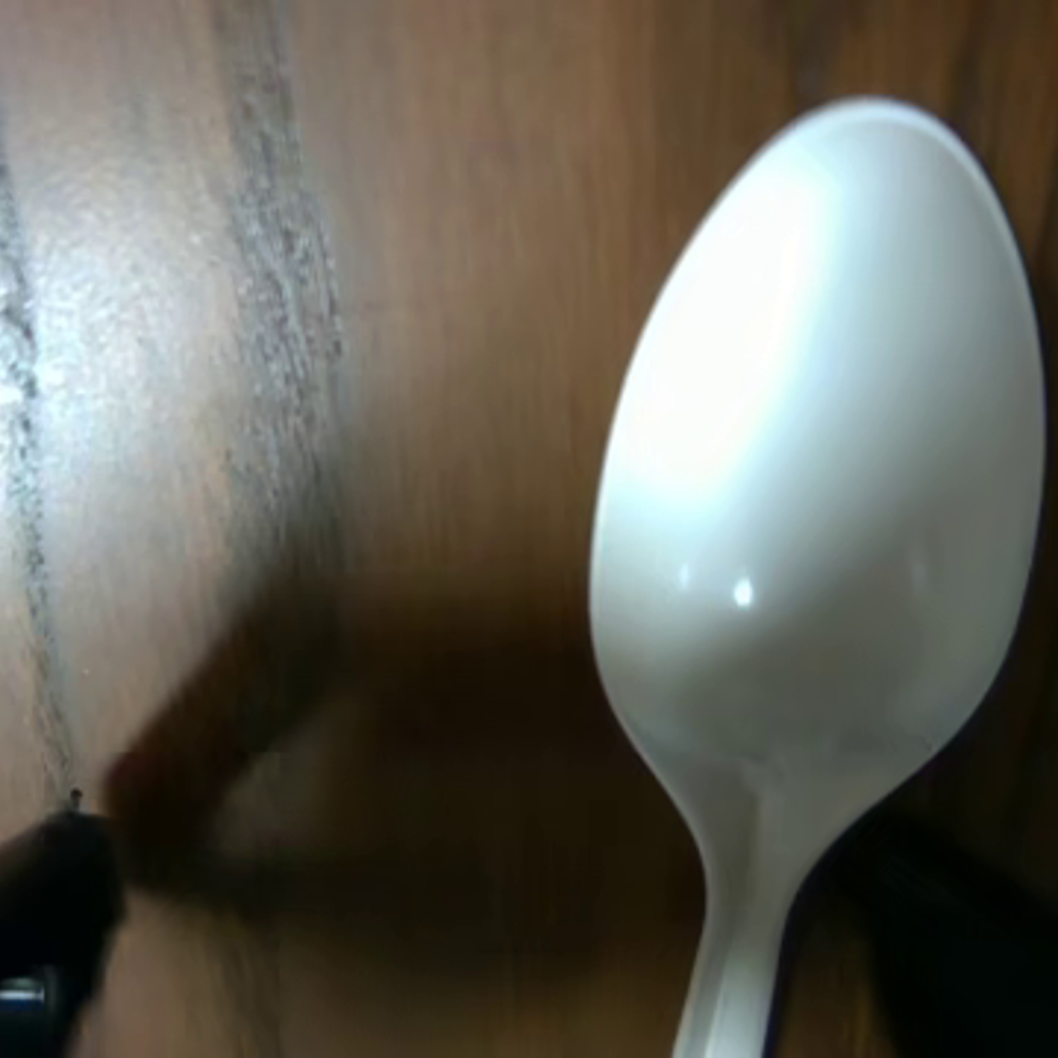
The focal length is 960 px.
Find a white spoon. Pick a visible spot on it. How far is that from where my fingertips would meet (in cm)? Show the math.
Where the fingertips would meet: pixel (464, 868), depth ≈ 9.5 cm
White spoon: pixel (824, 456), depth ≈ 8.1 cm
Forward = object depth − fingertip depth = 8.1 − 9.5 = -1.4 cm
Right of the fingertips ≈ 3.1 cm
Down from the fingertips ≈ -4.0 cm
Distance = √(forward² + right² + down²) = √((-1.4)² + 3.1² + (-4.0)²) = 5.3 cm
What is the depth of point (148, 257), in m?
0.079
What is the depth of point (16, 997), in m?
0.082
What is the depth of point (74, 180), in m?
0.077
